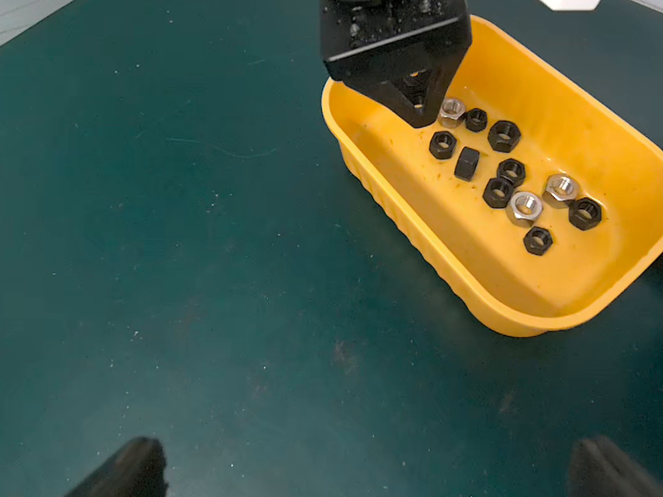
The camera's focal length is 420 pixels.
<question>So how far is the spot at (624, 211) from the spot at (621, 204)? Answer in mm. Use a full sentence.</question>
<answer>The Euclidean distance from the spot at (624, 211) to the spot at (621, 204) measures 6 millimeters.</answer>
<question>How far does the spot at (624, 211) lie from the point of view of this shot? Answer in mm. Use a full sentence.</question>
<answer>From the viewpoint of this photo, the spot at (624, 211) is 310 millimeters away.</answer>
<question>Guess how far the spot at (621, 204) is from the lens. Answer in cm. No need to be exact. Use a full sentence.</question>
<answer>The spot at (621, 204) appears at a camera distance of 31 centimeters.</answer>
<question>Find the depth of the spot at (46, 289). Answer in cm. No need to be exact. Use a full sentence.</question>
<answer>From where the picture was taken, the spot at (46, 289) is about 35 centimeters away.</answer>
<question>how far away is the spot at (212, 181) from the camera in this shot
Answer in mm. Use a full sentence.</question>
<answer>The spot at (212, 181) is at a depth of 383 millimeters.</answer>
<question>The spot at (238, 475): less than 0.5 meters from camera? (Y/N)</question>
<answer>Y.</answer>
